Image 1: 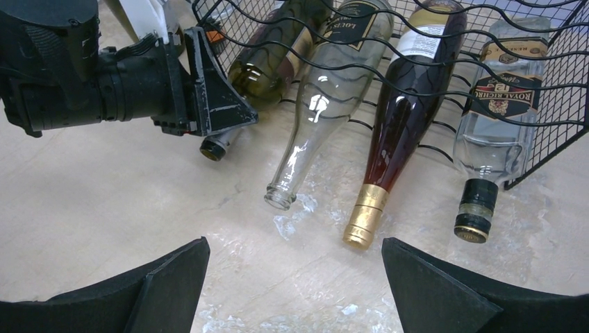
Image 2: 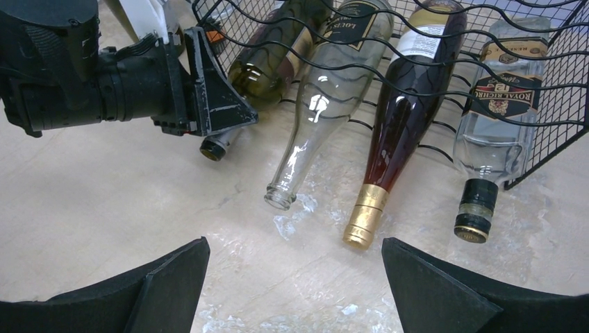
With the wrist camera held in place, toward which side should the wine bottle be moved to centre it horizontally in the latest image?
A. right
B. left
B. left
